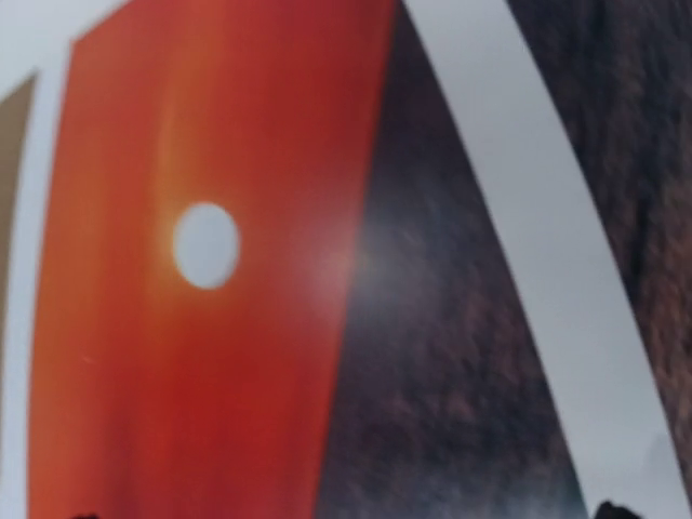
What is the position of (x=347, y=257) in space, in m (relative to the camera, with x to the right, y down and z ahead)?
(0.002, -0.001, 0.155)

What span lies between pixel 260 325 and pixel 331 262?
0.030 metres

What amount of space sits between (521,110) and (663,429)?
0.090m

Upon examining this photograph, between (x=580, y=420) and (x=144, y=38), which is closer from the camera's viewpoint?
(x=580, y=420)

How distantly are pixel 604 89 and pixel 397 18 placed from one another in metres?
0.061

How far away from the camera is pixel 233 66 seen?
0.558ft

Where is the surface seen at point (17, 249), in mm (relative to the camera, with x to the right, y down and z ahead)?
(-133, -4, 208)

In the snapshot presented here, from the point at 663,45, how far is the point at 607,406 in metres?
0.093

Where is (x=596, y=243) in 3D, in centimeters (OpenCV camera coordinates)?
(6.4, -0.4, 13.1)

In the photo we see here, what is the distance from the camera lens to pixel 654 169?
0.125 meters

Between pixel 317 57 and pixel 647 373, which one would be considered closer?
pixel 647 373

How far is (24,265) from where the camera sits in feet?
0.676

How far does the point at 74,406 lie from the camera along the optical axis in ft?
0.640

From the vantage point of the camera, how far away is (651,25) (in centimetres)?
12.5

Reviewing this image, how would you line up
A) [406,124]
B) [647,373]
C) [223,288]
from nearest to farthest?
1. [647,373]
2. [406,124]
3. [223,288]

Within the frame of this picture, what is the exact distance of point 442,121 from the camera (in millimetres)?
145

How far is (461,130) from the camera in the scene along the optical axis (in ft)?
0.472

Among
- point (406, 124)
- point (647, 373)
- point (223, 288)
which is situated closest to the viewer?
point (647, 373)

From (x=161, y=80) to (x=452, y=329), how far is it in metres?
0.127

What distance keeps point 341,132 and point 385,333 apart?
5.8 centimetres

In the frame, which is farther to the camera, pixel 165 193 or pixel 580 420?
pixel 165 193

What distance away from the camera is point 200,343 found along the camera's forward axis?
17.3 cm

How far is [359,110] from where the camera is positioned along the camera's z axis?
0.507 ft
